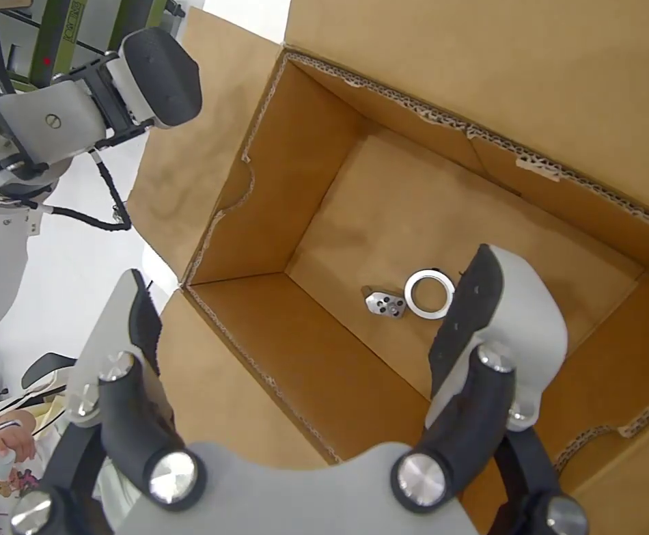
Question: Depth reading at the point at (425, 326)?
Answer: about 352 millimeters

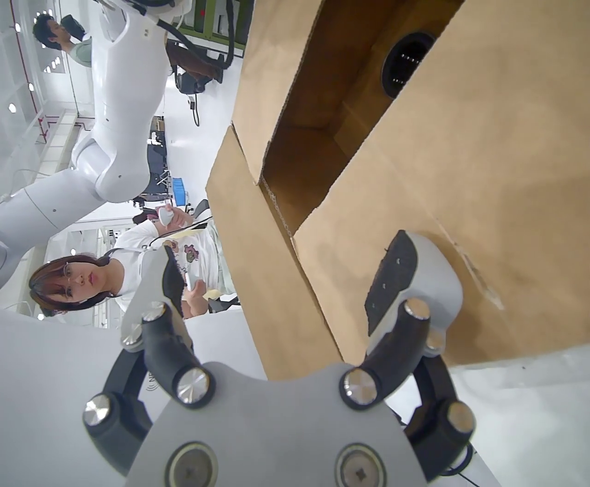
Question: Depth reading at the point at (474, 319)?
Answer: about 90 millimeters

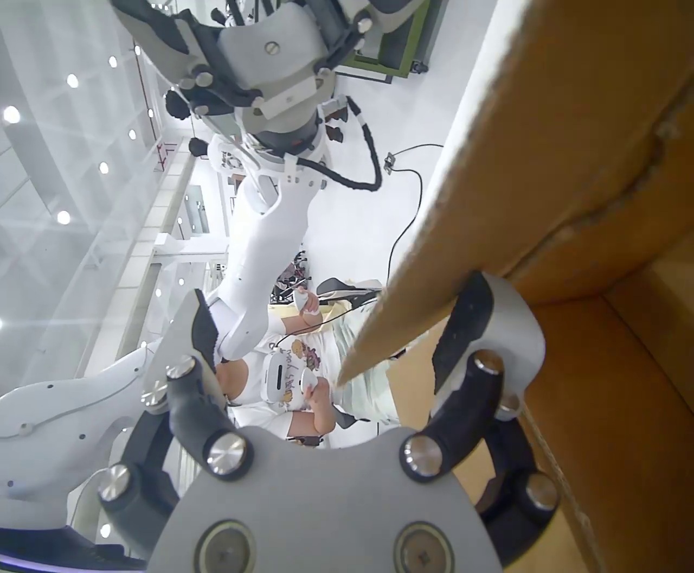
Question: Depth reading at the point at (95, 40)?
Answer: about 3751 millimeters

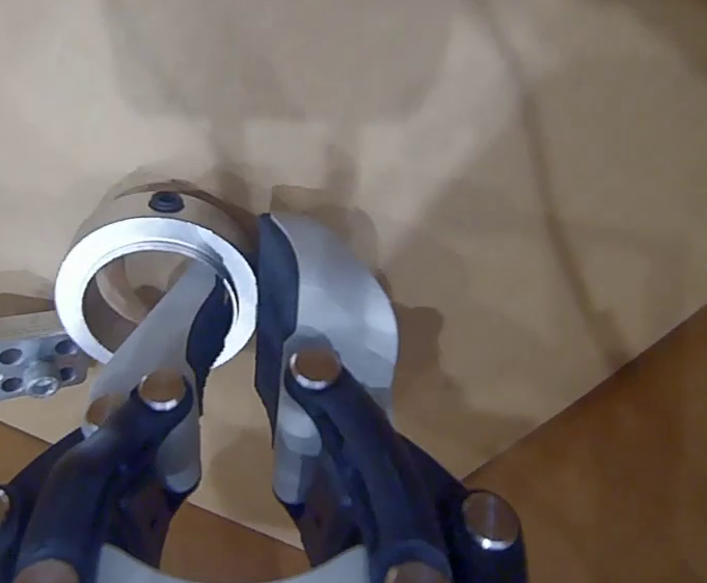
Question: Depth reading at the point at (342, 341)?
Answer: about 88 millimeters

